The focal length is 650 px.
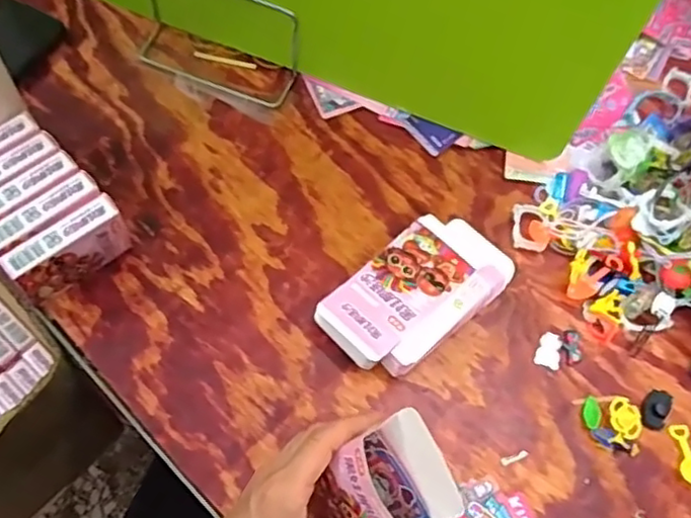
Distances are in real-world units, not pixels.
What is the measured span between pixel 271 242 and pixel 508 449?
10.22 inches

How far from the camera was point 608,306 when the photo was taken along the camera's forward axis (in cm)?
55.8

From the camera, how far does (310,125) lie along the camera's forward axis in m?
0.626

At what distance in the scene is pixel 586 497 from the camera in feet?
1.606

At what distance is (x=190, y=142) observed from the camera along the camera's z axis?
1.982ft

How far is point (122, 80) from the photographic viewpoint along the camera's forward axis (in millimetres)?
634

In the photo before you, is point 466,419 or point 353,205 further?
point 353,205

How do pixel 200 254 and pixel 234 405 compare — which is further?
pixel 200 254

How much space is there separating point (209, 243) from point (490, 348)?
255 mm

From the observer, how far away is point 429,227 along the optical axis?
1.817ft

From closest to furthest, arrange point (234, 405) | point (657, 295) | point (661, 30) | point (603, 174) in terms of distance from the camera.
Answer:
point (234, 405)
point (657, 295)
point (603, 174)
point (661, 30)

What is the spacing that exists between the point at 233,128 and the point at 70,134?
0.147 metres

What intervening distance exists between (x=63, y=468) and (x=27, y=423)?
0.138 m

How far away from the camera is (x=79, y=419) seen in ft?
1.860

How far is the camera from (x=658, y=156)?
604 millimetres

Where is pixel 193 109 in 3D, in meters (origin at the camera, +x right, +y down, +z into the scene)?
(-0.144, -0.138, 0.620)

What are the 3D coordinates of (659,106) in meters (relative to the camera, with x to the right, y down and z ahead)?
(0.307, -0.147, 0.674)

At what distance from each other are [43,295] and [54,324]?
0.029 m

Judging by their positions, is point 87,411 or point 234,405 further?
point 87,411

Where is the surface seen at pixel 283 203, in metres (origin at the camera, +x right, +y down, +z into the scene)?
(-0.056, -0.048, 0.585)

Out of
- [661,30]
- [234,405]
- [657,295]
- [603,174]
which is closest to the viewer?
[234,405]

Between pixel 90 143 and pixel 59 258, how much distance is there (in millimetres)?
150

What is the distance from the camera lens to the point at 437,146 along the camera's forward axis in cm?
62.5
